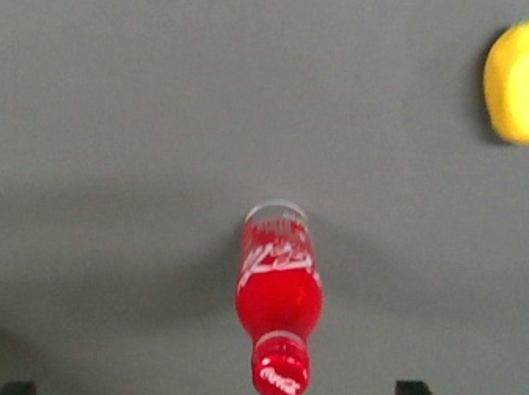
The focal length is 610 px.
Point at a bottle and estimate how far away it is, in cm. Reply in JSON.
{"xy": [280, 298], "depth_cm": 33.3}
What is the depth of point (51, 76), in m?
0.426
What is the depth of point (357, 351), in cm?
48.7
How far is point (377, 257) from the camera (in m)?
0.464
